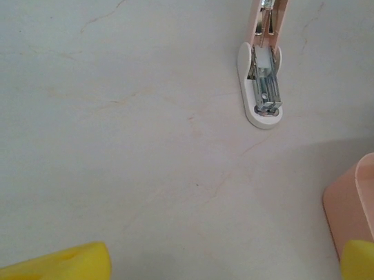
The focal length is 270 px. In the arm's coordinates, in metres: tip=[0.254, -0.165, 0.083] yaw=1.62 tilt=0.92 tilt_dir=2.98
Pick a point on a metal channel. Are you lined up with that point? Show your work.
Metal channel: at (266, 93)
Spot straight below the gripper: (193, 266)
Offset right in the image ≈ 0.046 m
Offset up in the image ≈ 0.115 m
Image right, in the arm's axes = (cos(yaw), sin(yaw)) = (cos(1.62), sin(1.62)) = (-0.049, 0.999)
Image up, in the arm's axes = (-sin(yaw), cos(yaw)) = (-0.999, -0.049)
Move = offset right × image right + offset up × image up = 0.046 × (-0.049, 0.999) + 0.115 × (-0.999, -0.049) = (-0.117, 0.040) m
Target = tip + move = (0.254, -0.165) + (-0.117, 0.040) = (0.137, -0.125) m
Length of the move = √((-0.117)² + 0.040²) = 0.124 m
Lined up (within 0.02 m)? 0.124 ≥ 0.02, so no
